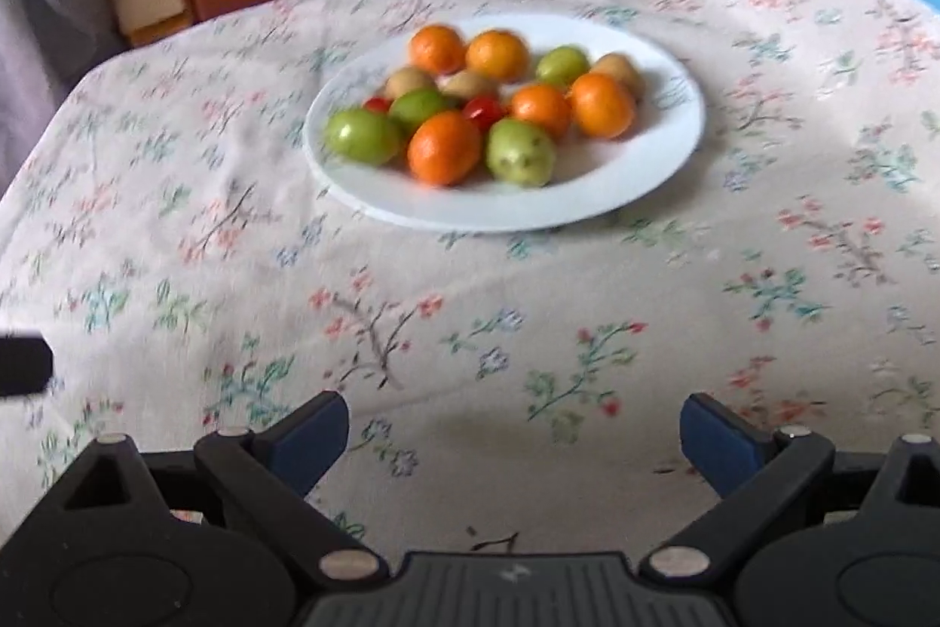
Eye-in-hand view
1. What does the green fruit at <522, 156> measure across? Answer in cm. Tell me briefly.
3.0 cm wide.
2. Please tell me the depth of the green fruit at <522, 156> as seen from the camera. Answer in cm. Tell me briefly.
About 22.8 cm from the camera.
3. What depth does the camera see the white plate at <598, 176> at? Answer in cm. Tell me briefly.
Maybe 24.1 cm.
